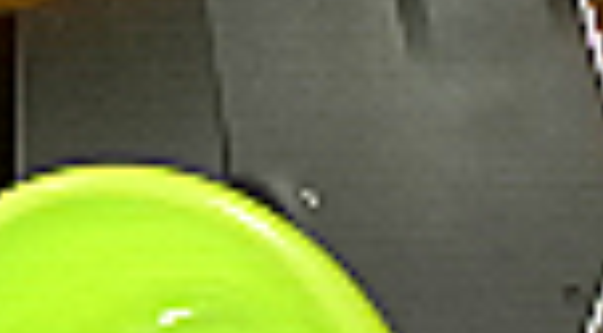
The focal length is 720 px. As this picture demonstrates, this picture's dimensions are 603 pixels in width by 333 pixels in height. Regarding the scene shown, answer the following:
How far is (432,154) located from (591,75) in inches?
3.80

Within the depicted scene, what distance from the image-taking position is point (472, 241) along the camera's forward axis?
40.1cm

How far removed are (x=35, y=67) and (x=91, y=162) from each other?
0.11 metres

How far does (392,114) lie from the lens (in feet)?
1.41

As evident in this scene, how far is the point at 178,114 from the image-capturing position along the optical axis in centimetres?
51.7

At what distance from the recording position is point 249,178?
45.0 cm

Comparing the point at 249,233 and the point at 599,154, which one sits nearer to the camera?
the point at 249,233

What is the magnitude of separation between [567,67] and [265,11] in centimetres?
18.8

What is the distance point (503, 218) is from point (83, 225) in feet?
0.98

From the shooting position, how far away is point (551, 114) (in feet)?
1.31

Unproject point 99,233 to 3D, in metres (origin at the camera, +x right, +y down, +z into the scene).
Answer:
(-0.041, 0.014, 0.146)

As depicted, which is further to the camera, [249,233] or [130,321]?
[130,321]

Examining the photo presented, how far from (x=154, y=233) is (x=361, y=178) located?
291mm

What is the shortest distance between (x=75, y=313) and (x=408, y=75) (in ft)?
1.01

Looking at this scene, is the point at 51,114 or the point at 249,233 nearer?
the point at 249,233

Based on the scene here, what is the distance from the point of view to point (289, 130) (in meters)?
0.45

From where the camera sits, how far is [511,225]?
0.40 m

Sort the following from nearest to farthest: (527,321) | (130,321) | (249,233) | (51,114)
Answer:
(249,233)
(130,321)
(527,321)
(51,114)

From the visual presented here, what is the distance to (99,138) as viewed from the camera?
541 millimetres

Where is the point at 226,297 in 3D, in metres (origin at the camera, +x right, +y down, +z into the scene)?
(-0.016, 0.028, 0.154)

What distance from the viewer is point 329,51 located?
44.8 centimetres

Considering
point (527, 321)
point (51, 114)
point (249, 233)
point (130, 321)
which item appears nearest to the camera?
point (249, 233)

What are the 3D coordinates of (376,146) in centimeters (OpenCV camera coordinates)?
(4.5, -1.2, 42.9)
